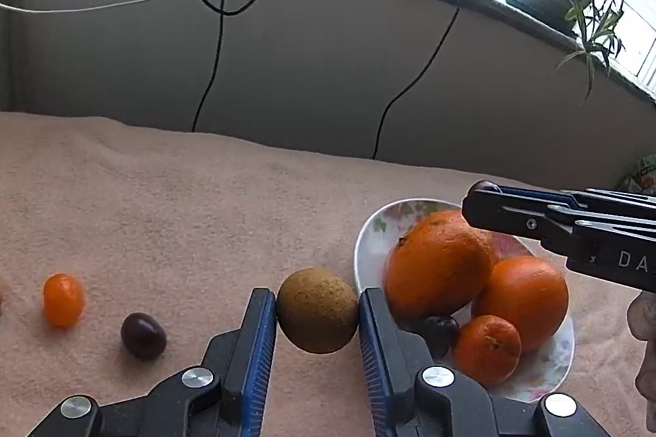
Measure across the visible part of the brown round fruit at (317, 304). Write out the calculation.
Actual size ≈ 2.6 cm
Endpoints: (317, 268), (317, 353)
Apparent size = 353 − 268 = 85 px
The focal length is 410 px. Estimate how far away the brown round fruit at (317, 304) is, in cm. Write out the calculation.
Distance = focal length × actual size / apparent size = 410 × 2.6 / 85 = 12.5 cm
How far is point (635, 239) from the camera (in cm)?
11.2
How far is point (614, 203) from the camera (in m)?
0.175
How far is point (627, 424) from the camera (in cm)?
21.6
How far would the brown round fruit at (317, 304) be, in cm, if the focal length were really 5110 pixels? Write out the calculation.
Distance = focal length × actual size / apparent size = 5110 × 2.6 / 85 = 156.3 cm
